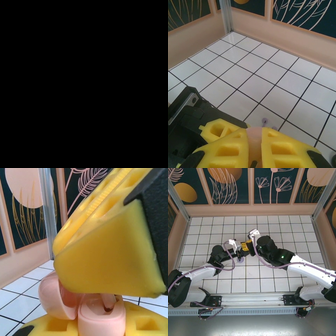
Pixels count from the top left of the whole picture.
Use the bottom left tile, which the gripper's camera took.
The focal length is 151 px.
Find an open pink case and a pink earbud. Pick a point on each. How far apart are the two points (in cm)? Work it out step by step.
Open pink case: pixel (98, 316), depth ≈ 5.7 cm
Pink earbud: pixel (108, 302), depth ≈ 6.5 cm
Gap in the image plane ≈ 0.5 cm
Depth gap = 6.5 - 5.7 = 0.8 cm
Straight-line distance = √(gap in the image plane² + depth gap²) = √(0.5² + 0.8²) = 0.9 cm
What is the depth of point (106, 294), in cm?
6.6
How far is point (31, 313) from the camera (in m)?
0.44
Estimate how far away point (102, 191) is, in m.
0.07
